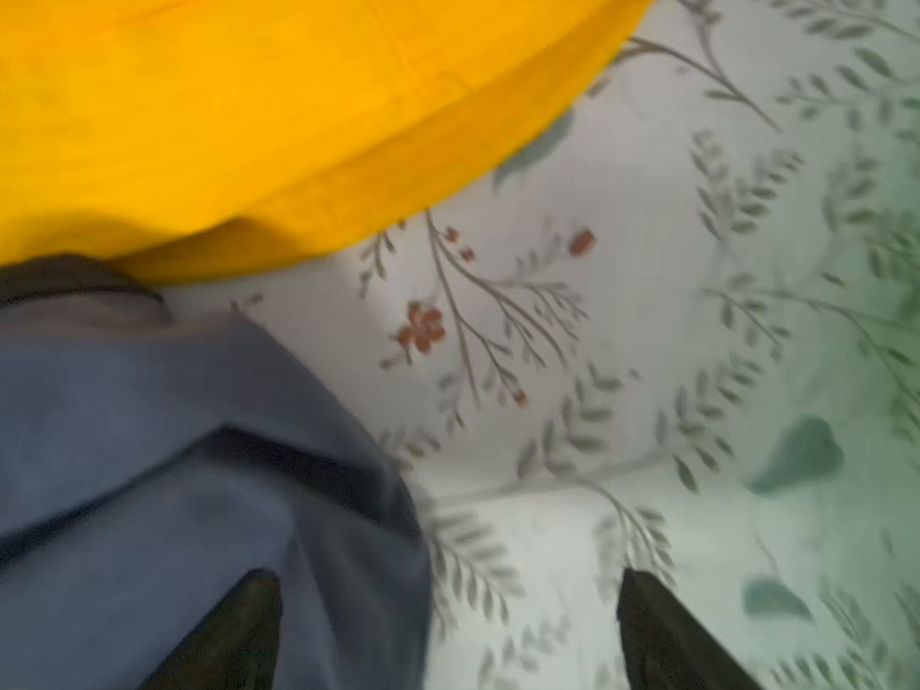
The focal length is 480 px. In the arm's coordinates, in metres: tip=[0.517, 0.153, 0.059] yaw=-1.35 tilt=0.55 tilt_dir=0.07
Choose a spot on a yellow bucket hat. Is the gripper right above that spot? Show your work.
Yellow bucket hat: at (182, 93)
Spot straight below the gripper: (440, 539)
Gap right in the image ≈ -0.065 m
Gap up in the image ≈ 0.105 m
Image right, in the arm's axes = (cos(yaw), sin(yaw)) = (cos(-1.35), sin(-1.35)) = (0.219, -0.976)
Image up, in the arm's axes = (-sin(yaw), cos(yaw)) = (0.976, 0.219)
Move = gap right × image right + gap up × image up = -0.065 × (0.219, -0.976) + 0.105 × (0.976, 0.219) = (0.088, 0.086) m
New position = tip + move = (0.517, 0.153) + (0.088, 0.086) = (0.605, 0.239) m
Distance to move = √(0.088² + 0.086²) = 0.123 m
Lined up (within 0.02 m)? 0.123 ≥ 0.02, so no
